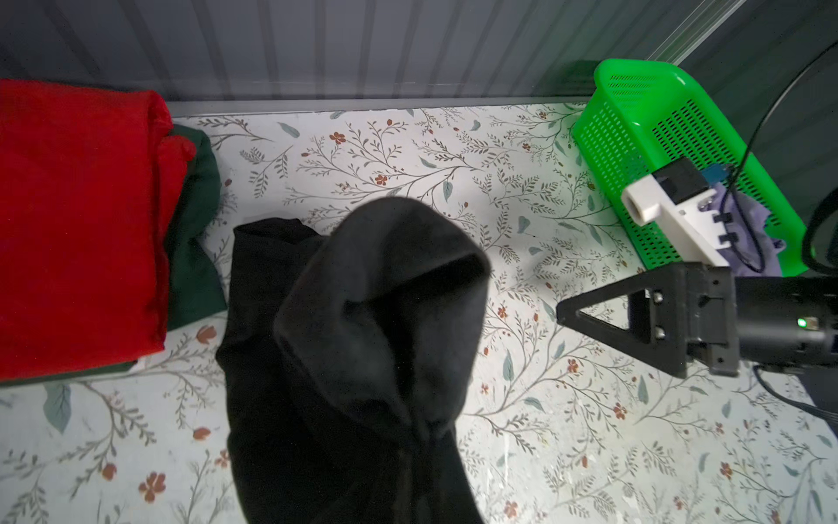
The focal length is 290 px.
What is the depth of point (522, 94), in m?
0.56
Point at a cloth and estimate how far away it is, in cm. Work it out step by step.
Location: (94, 168)
Edges: (97, 89), (97, 366)
Apparent span = 366 − 89 = 277 px
Real span ≈ 21.1 cm
Depth = focal length × real span ÷ apparent span = 290 × 21.1 ÷ 277 = 22.1 cm
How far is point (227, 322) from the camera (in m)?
0.25
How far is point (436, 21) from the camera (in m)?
0.38
